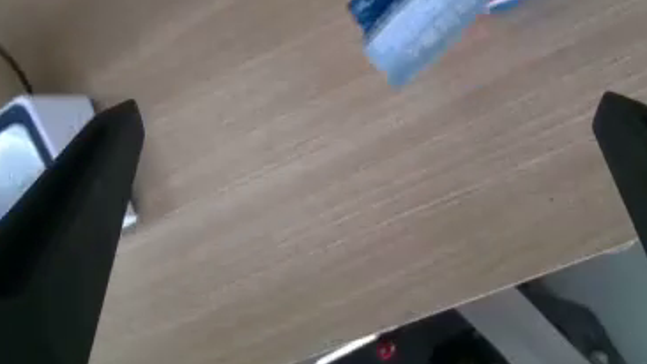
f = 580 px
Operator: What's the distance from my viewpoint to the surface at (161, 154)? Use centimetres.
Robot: roughly 45.9 centimeters
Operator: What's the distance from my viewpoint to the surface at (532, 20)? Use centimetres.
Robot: roughly 35.6 centimeters
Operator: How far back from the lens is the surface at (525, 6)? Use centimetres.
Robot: roughly 35.7 centimeters
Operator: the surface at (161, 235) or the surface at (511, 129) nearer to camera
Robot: the surface at (511, 129)
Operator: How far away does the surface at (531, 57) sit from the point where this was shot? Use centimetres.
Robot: roughly 35.8 centimeters
